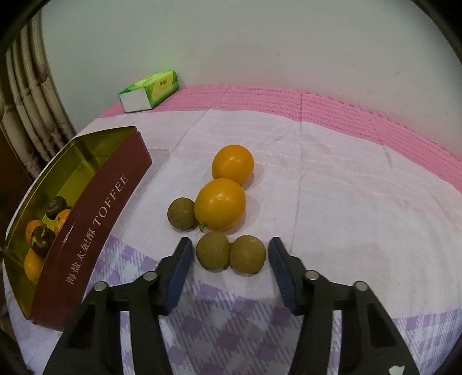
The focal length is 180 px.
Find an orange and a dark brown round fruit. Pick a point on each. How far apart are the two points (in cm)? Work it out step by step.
Orange: pixel (233, 163), depth: about 14.4 cm
Dark brown round fruit: pixel (180, 214), depth: about 12.8 cm
Offset across the image: about 5.6 cm
Depth offset = 14.4 - 12.8 = 1.6 cm
Total distance = sqrt(offset across the image^2 + depth offset^2) = sqrt(5.6^2 + 1.6^2) = 5.8 cm
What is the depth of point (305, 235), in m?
0.13
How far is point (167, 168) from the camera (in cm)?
19.1
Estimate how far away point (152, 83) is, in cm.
30.7
